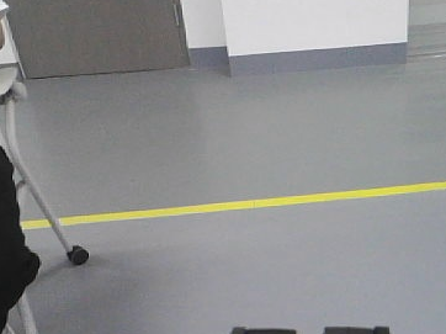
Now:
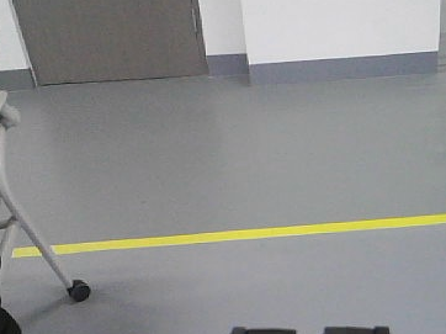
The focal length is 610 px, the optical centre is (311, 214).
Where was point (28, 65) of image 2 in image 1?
[17, 60]
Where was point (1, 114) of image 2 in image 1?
[12, 88]
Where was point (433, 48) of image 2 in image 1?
[402, 40]
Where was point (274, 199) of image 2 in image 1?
[255, 175]
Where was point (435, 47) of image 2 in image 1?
[404, 39]
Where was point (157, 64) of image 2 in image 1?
[140, 58]
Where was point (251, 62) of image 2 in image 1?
[232, 54]
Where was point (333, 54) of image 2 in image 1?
[308, 46]
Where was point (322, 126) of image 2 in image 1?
[299, 111]
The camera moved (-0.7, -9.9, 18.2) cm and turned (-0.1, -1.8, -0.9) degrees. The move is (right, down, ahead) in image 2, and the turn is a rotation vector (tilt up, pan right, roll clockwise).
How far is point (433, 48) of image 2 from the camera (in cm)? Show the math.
Match in image 1: (402, 40)
Lens distortion: small
With the camera's turn undone = (402, 40) rotated by (0.1, 1.8, 0.9) degrees = (424, 40)
Parallax in x = 424 - 433 = -9 px, too small to triangulate
Estimated depth: about 308.3 cm
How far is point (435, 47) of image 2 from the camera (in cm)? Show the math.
Match in image 1: (404, 39)
Lens distortion: small
With the camera's turn undone = (404, 39) rotated by (0.1, 1.8, 0.9) degrees = (427, 39)
Parallax in x = 427 - 435 = -8 px, too small to triangulate
Estimated depth: about 308.0 cm
